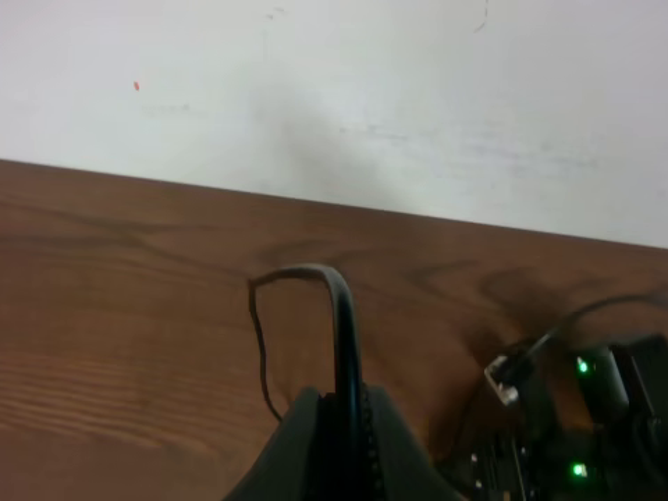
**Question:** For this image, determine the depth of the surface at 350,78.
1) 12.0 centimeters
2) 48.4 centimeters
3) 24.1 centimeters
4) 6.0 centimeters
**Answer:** 2)

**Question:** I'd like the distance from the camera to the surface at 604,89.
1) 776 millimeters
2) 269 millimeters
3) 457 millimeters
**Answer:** 3)

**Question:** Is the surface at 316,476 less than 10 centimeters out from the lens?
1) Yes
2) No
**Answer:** 1)

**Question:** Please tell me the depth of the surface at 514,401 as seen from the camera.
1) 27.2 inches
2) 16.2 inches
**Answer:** 2)

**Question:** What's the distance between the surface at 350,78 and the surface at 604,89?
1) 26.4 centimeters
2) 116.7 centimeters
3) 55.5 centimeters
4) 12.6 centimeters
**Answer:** 1)

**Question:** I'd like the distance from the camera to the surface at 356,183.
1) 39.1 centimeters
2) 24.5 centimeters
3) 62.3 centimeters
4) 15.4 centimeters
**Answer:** 3)

